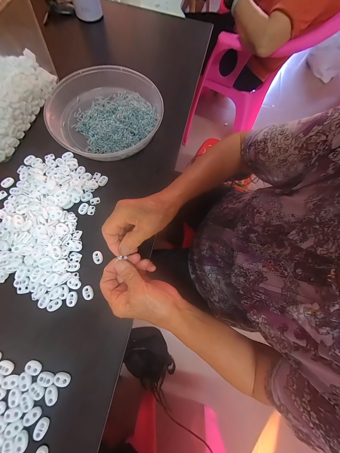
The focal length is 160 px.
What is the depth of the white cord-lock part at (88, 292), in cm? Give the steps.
Opposite edges: (88, 285), (88, 300)
Actual span ≈ 2.6 cm
Apparent span = 300 − 285 = 15 px
Distance = focal length × actual span / apparent span = 160 × 2.6 / 15 = 27.7 cm
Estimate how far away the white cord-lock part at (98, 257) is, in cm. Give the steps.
Opposite edges: (97, 250), (97, 264)
Actual span ≈ 2.4 cm
Apparent span = 264 − 250 = 14 px
Distance = focal length × actual span / apparent span = 160 × 2.4 / 14 = 27.4 cm
